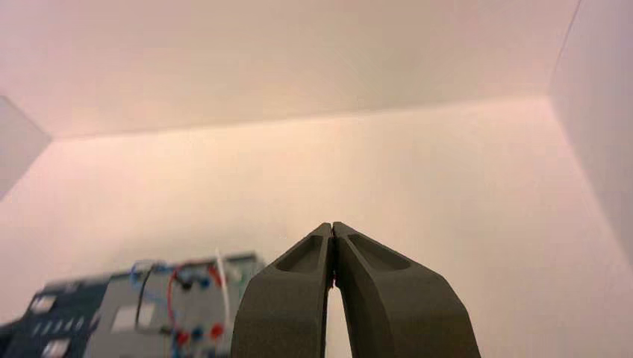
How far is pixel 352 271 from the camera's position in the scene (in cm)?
10.0

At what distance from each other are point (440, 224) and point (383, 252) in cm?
39.7

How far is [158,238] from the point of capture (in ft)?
1.80

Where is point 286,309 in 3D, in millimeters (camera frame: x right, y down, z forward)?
(-6, 29, 70)

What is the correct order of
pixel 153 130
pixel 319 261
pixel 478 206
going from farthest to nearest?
pixel 153 130
pixel 478 206
pixel 319 261

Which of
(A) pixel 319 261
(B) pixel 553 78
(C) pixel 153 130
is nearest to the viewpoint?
(A) pixel 319 261

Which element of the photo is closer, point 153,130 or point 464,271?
point 464,271

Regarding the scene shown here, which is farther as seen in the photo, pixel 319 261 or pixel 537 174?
pixel 537 174

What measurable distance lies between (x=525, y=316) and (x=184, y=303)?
399 mm

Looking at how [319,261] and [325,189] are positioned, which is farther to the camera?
[325,189]

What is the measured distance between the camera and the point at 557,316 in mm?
362

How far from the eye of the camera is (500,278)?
39.9cm

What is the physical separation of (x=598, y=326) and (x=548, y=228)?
0.403 ft

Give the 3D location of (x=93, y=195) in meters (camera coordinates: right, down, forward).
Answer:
(-0.456, 0.038, 0.649)

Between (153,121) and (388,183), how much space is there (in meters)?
0.54

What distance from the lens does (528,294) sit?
0.38 m

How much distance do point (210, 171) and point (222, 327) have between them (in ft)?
1.14

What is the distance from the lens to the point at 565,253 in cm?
40.2

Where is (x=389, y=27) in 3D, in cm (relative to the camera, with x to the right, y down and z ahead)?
(11.7, -23.8, 50.0)

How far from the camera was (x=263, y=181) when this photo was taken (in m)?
0.58

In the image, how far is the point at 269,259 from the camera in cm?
48.1

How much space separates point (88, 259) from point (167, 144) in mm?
275

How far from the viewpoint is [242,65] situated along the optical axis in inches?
22.79
